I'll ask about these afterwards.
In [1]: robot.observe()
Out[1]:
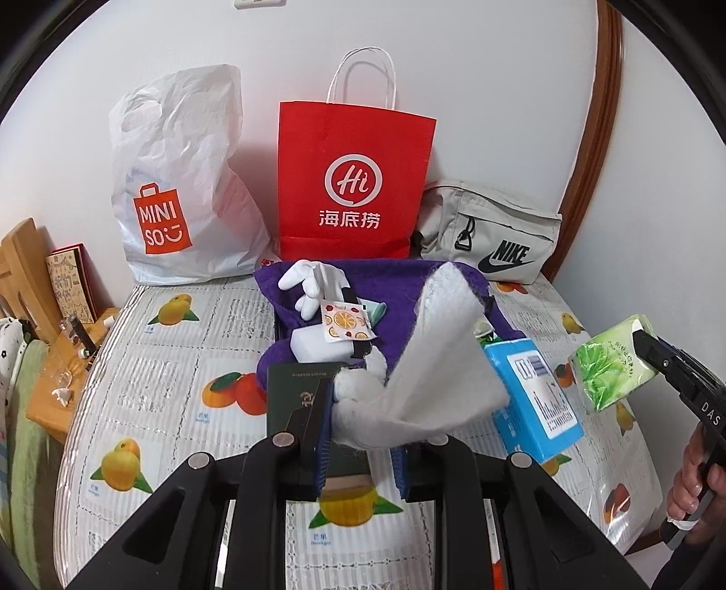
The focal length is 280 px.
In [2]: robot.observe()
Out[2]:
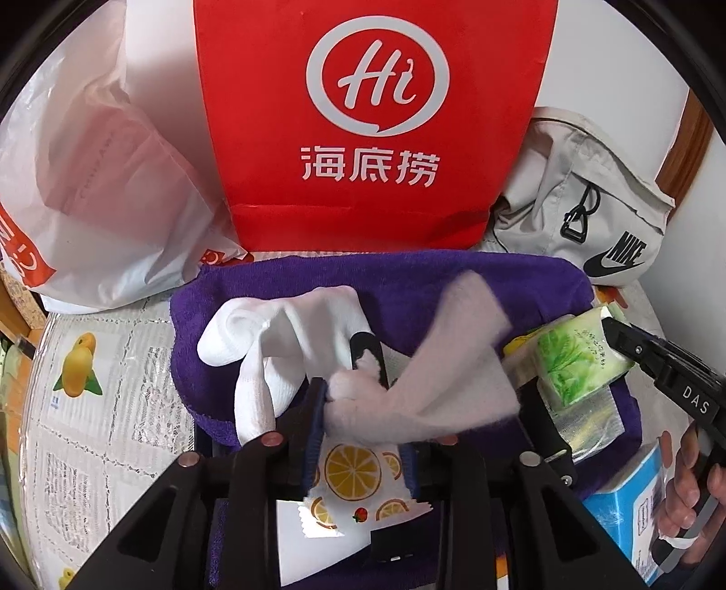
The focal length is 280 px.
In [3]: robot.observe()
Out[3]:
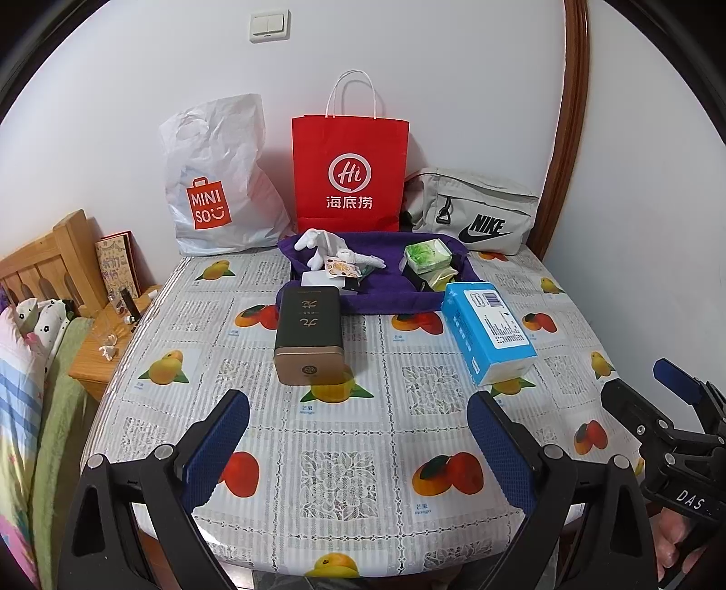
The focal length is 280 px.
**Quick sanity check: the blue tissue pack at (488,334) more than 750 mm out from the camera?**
Nope.

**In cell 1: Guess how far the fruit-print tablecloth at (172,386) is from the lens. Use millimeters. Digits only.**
269

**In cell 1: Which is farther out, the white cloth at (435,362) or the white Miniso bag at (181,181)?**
white Miniso bag

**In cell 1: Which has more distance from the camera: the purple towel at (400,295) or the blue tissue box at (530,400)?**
purple towel

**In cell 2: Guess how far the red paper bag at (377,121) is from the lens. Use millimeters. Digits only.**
145

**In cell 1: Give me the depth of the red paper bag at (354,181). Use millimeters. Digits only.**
383

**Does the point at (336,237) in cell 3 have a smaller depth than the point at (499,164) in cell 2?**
Nope.

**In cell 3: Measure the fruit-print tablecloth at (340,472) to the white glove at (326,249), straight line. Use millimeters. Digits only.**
369

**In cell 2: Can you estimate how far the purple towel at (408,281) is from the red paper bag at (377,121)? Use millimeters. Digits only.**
122

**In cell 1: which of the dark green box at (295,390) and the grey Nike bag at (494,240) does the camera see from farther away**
grey Nike bag

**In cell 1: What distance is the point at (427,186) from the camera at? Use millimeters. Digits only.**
463

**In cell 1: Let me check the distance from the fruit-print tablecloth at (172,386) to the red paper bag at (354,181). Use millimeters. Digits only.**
374

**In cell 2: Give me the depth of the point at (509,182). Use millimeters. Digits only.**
217

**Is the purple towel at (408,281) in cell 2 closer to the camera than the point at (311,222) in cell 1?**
Yep.

